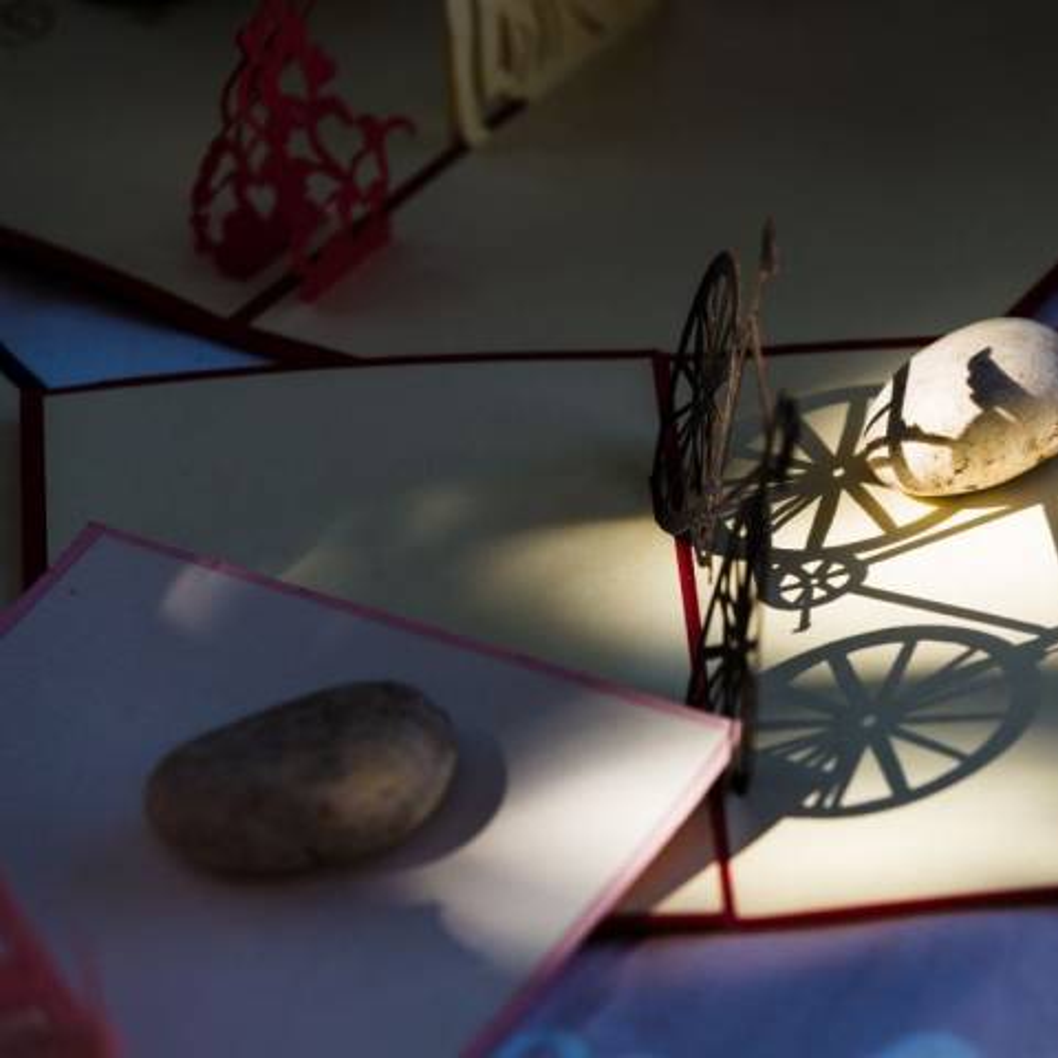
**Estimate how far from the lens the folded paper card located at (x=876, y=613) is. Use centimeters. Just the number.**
66.0

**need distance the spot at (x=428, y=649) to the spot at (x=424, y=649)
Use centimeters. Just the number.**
0.1

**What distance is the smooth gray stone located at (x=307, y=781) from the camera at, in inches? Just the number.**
23.2

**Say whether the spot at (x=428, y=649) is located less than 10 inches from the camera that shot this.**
no

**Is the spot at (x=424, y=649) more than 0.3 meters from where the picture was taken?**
yes

